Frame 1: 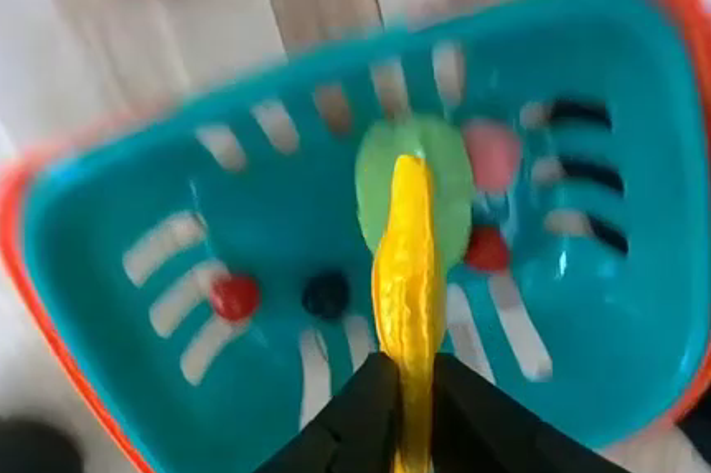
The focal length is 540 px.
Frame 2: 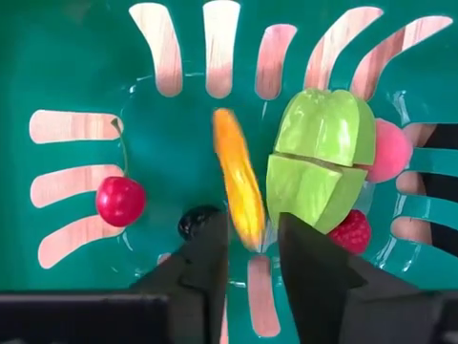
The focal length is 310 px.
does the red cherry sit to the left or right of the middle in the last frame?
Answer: left
